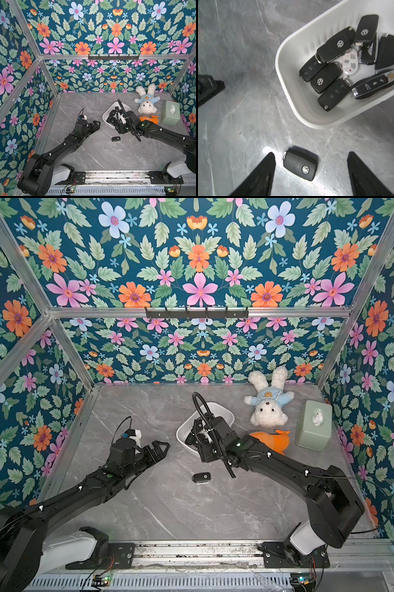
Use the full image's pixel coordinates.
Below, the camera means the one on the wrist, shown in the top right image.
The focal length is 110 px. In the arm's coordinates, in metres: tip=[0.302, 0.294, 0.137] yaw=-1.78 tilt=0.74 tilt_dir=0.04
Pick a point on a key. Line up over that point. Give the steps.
Key: pixel (299, 166)
Spot straight below the gripper: (321, 140)
Error right in the image ≈ -0.038 m
Error up in the image ≈ -0.041 m
Image right, in the arm's axes = (cos(yaw), sin(yaw)) = (cos(-1.78), sin(-1.78)) = (-0.208, -0.978)
Image up, in the arm's axes = (-sin(yaw), cos(yaw)) = (0.978, -0.208)
Move = error right × image right + error up × image up = -0.038 × (-0.208, -0.978) + (-0.041) × (0.978, -0.208) = (-0.032, 0.046) m
Goal = tip + move = (0.302, 0.294) + (-0.032, 0.046) = (0.270, 0.340) m
Distance to move = √((-0.032)² + 0.046²) = 0.056 m
Lined up before the move (within 0.02 m)? 0.056 ≥ 0.02, so no
